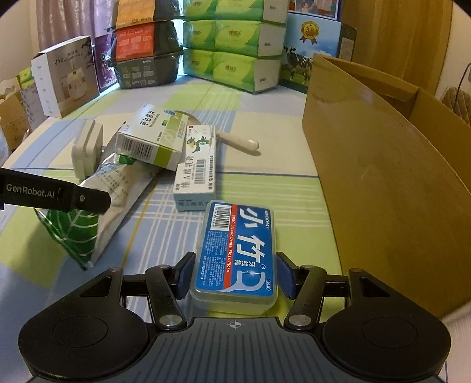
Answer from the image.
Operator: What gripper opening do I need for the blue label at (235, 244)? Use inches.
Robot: 1.6 in
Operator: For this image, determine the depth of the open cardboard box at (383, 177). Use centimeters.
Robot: 11.3 cm
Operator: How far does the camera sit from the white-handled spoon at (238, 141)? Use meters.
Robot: 0.278 m
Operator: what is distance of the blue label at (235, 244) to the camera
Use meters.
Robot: 0.131 m
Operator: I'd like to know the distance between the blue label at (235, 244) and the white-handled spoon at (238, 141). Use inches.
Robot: 7.1 in
